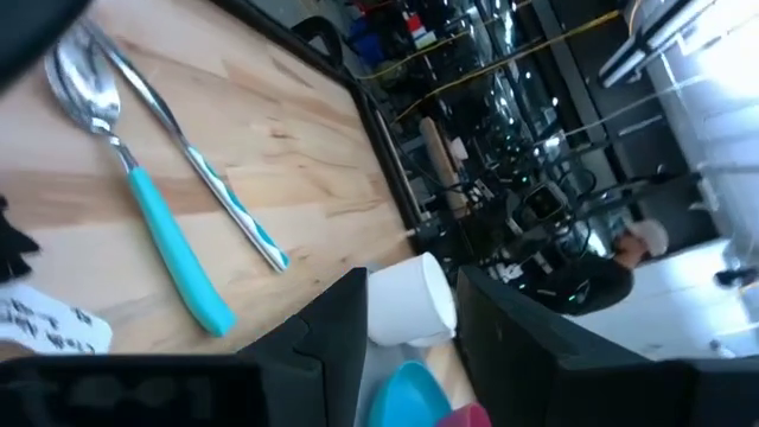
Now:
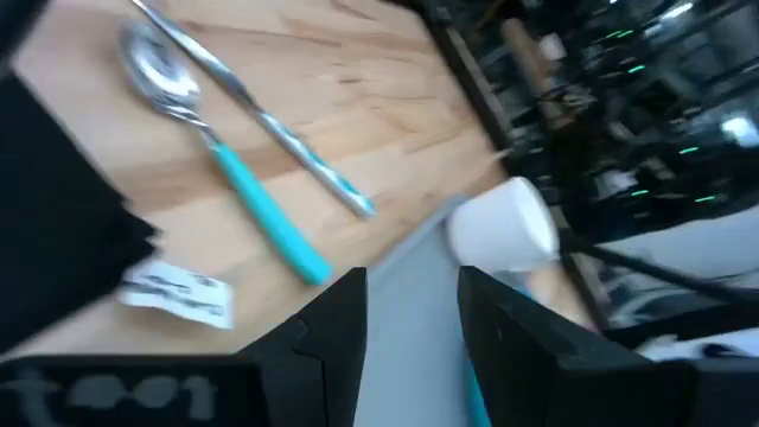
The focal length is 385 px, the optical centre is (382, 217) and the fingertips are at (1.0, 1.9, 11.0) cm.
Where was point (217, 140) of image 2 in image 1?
[131, 162]
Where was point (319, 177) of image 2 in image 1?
[237, 221]
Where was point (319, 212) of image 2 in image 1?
[230, 258]
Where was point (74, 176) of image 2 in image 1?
out of view
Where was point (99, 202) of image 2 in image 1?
out of view
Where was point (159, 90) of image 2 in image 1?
[80, 97]
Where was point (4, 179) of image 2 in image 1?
out of view
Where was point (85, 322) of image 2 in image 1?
out of view
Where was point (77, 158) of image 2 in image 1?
out of view
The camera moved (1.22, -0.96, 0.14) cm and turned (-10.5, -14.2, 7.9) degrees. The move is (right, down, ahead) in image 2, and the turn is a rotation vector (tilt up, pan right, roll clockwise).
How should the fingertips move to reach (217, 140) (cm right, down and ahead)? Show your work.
In image 1: (131, 162)
Lens distortion: small, but there's too little parallax to triangulate reliably
Depth by eye ~ 24.3 cm
Right of the camera = (x - centre x) * depth / focal length = (217 - 382) * 24.3 / 385 = -10.4 cm
Down from the camera = (y - centre y) * depth / focal length = (140 - 217) * 24.3 / 385 = -4.9 cm
From the fingertips = (right, down, depth) - fingertips = (-10.4, -4.9, 24.3) - (1.0, 1.9, 11.0) = (-11.4, -6.8, 13.3) cm
If I closed now, would that point be between the fingertips? no
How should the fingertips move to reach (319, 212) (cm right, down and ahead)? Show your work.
In image 1: (230, 258)
Lens distortion: small
With the camera's turn undone = (230, 258) rotated by (10.5, 14.2, -7.9) degrees = (335, 200)
Disparity in x = 335 - 319 = 16 px
Pixels from centre = 335 - 382 = -47 px
Depth = (focal length * move right - pixels from centre * move ahead) / disparity = (385 * 1.22 - (-47) * 0.14) / 16 = (469.7 - (-6.58)) / 16 = 476.28 / 16 = 29.8 cm
Right of the camera = (x - centre x) * depth / focal length = (319 - 382) * 29.8 / 385 = -4.9 cm
Down from the camera = (y - centre y) * depth / focal length = (212 - 217) * 29.8 / 385 = -0.4 cm
From the fingertips = (right, down, depth) - fingertips = (-4.9, -0.4, 29.8) - (1.0, 1.9, 11.0) = (-5.9, -2.3, 18.8) cm
If I closed now, would that point be between the fingertips? no
